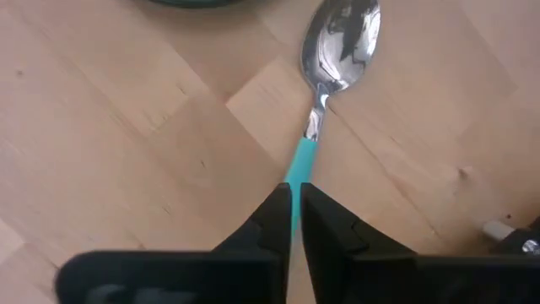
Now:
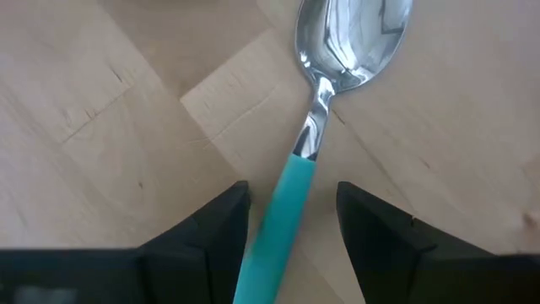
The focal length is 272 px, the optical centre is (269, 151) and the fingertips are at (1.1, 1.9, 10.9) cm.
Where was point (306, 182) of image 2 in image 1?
[311, 153]
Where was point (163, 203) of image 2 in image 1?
[219, 175]
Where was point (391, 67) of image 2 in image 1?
[370, 74]
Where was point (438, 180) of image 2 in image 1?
[401, 149]
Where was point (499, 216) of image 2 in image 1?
[443, 171]
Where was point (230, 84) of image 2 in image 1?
[258, 92]
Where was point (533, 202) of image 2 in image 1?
[465, 161]
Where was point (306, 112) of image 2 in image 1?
[311, 108]
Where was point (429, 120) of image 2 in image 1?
[394, 109]
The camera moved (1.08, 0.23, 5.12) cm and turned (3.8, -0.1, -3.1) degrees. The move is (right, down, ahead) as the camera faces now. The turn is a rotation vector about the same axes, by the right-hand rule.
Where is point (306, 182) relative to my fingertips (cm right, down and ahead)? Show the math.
Match in image 1: (311, 153)
Lens distortion: small
Corrected for the turn = (311, 153) rotated by (-3.8, 0.1, 3.1) degrees = (311, 173)
Parallax in y = 173 − 182 = -9 px, too small to triangulate
Depth by eye ≈ 10.1 cm
Right of the camera = (x − centre x) × depth / focal length = (306 − 269) × 10.1 / 272 = 1.4 cm
Down from the camera = (y − centre y) × depth / focal length = (182 − 151) × 10.1 / 272 = 1.2 cm
Offset = (right, down, depth) − fingertips = (1.4, 1.2, 10.1) − (1.1, 1.9, 10.9) = (0.3, -0.7, -0.8) cm
Between the fingers? yes
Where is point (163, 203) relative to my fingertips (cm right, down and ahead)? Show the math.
Match in image 1: (219, 175)
Lens distortion: small
Corrected for the turn = (219, 175) rotated by (-3.8, 0.1, 3.1) degrees = (217, 191)
Parallax in x = 217 − 163 = 54 px
Pixels from centre = 217 − 269 = -52 px
Depth = (focal length × move right − pixels from centre × move ahead) / parallax = (272 × 1.08 − (-52) × 5.12) / 54 = (293.76 − (-266.24)) / 54 = 560 / 54 = 10.4 cm
Right of the camera = (x − centre x) × depth / focal length = (163 − 269) × 10.4 / 272 = -4.1 cm
Down from the camera = (y − centre y) × depth / focal length = (203 − 151) × 10.4 / 272 = 2.0 cm
Offset = (right, down, depth) − fingertips = (-4.1, 2.0, 10.4) − (1.1, 1.9, 10.9) = (-5.2, 0.1, -0.5) cm
Between the fingers? no
